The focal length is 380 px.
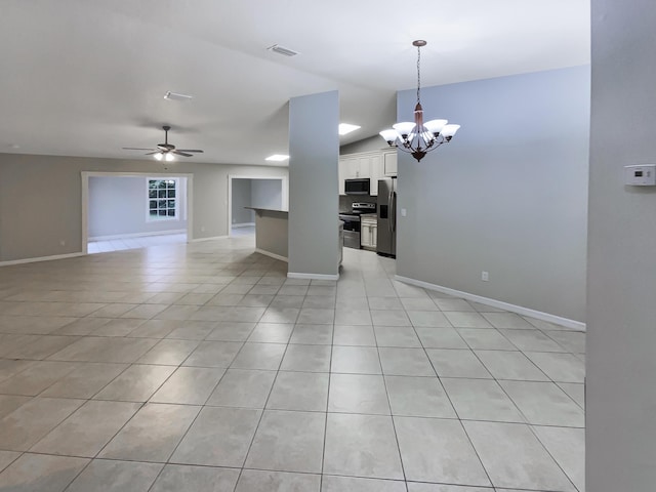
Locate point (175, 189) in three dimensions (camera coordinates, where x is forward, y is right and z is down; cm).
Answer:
(1333, -531, -198)

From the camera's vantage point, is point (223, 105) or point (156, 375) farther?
point (223, 105)

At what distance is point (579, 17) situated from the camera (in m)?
3.09

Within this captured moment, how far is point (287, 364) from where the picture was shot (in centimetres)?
298

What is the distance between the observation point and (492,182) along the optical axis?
14.9 feet

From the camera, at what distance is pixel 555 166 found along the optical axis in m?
3.96

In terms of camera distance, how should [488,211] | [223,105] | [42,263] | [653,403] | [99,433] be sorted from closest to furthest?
[653,403]
[99,433]
[488,211]
[223,105]
[42,263]

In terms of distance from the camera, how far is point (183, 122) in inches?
253

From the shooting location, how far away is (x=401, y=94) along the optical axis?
5.38 meters

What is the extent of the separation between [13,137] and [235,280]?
458 centimetres

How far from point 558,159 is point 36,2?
188 inches

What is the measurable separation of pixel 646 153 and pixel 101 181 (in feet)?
42.4

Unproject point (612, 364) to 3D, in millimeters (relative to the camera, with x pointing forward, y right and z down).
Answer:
(1296, 965, 401)

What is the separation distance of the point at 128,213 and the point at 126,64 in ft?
30.3

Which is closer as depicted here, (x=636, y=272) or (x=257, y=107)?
(x=636, y=272)

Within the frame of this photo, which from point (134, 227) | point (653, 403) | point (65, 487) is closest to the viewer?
point (653, 403)

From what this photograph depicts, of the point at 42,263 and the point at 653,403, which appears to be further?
the point at 42,263

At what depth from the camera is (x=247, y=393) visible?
253cm

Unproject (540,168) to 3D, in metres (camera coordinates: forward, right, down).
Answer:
(4.07, 2.27, -0.82)

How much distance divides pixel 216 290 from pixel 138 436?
3.34m

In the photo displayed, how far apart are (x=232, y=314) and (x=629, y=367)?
3671 millimetres

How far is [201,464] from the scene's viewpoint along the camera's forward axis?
184cm

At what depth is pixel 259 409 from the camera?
233 centimetres
